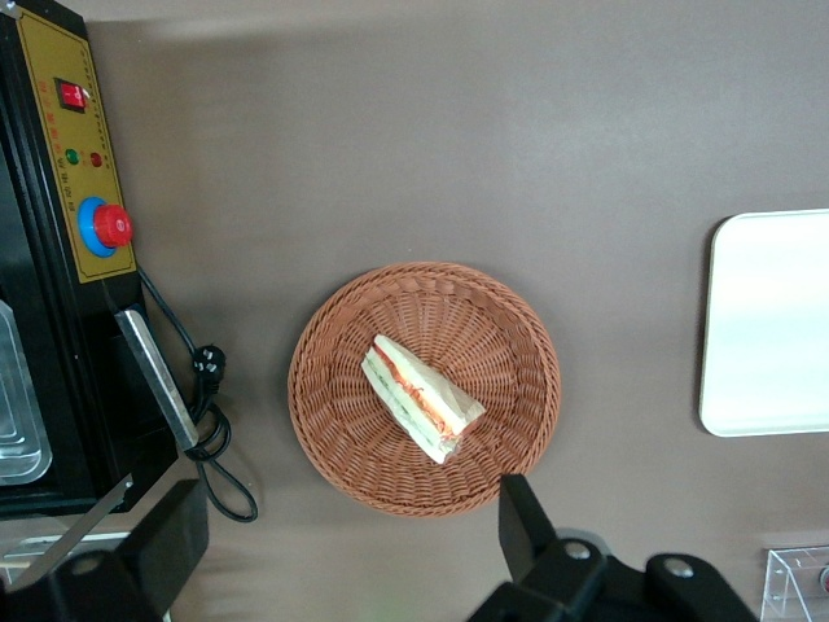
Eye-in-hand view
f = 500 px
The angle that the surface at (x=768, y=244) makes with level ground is 1°.
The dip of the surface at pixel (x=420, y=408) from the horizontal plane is 43°.
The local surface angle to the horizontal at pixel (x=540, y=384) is 56°.
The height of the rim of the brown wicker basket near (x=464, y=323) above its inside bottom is 5 centimeters.
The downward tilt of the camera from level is 78°.
